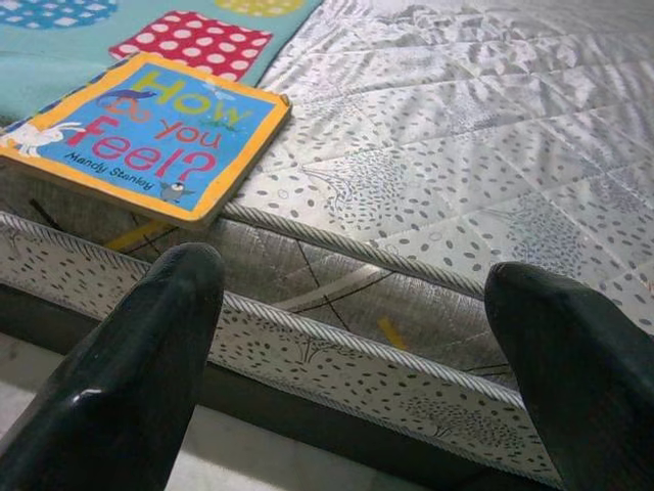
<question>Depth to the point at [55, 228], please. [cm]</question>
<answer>34.2</answer>
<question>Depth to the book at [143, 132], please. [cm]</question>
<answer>33.1</answer>
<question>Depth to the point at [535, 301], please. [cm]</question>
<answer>8.0</answer>
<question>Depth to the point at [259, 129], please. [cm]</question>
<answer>36.1</answer>
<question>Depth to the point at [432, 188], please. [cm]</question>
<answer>36.2</answer>
